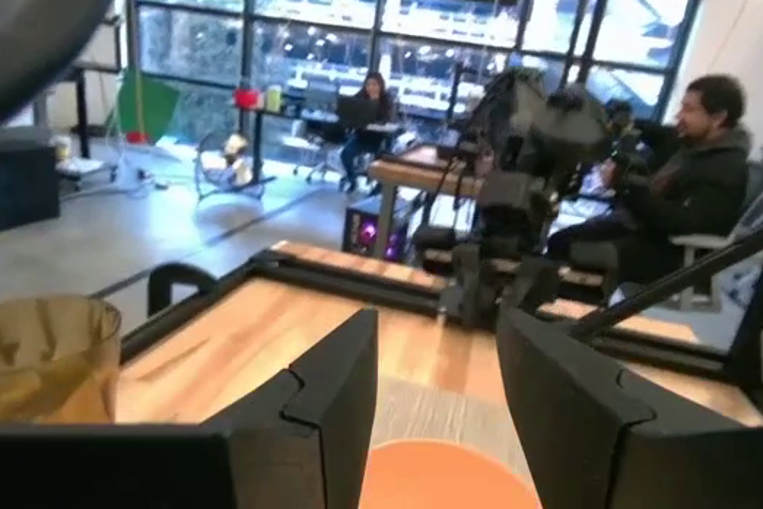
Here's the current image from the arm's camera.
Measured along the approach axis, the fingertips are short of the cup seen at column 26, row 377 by 111 millimeters.
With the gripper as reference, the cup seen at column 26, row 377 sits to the left.
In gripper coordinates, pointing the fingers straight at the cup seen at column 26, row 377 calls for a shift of 206 millimeters left and 91 millimeters down.
